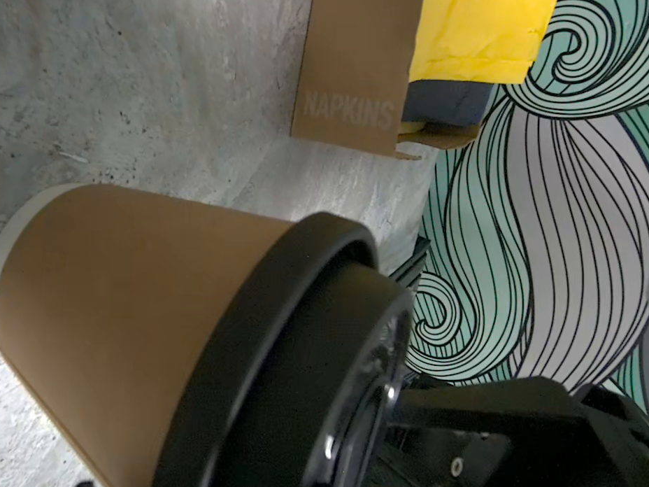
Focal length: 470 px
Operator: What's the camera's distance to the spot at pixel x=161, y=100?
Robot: 0.167 m
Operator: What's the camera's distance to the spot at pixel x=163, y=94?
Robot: 0.167 m
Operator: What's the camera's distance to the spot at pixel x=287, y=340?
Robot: 0.085 m
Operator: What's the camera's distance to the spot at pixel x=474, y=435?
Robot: 0.182 m
